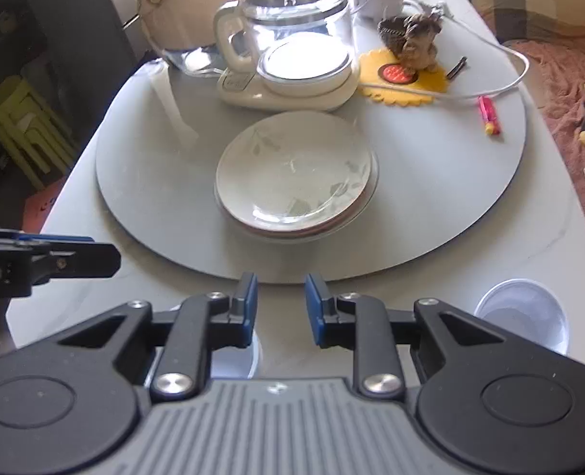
In this image, the depth of pixel (384, 217) is roughly 16 in.
The distance from the camera to pixel (177, 164) is 20 in.
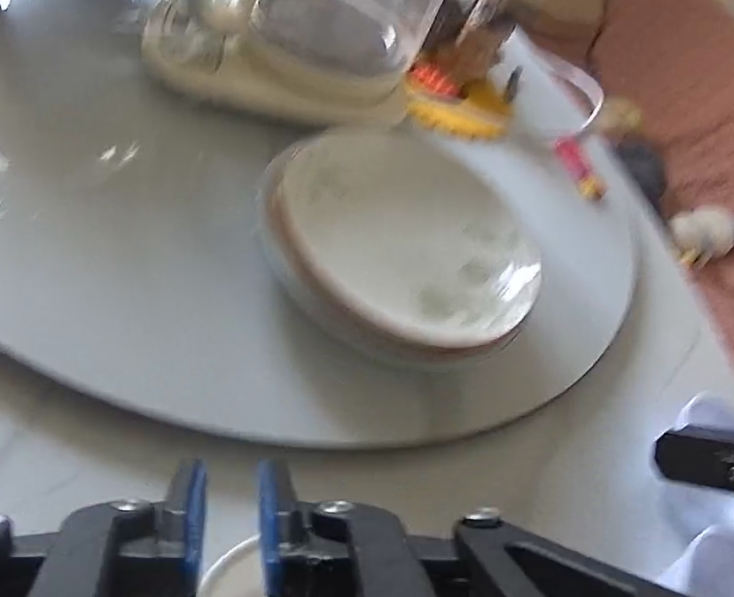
In this image, the depth of pixel (512, 386) is roughly 18 in.
The distance from the camera to pixel (354, 499) is 15 in.
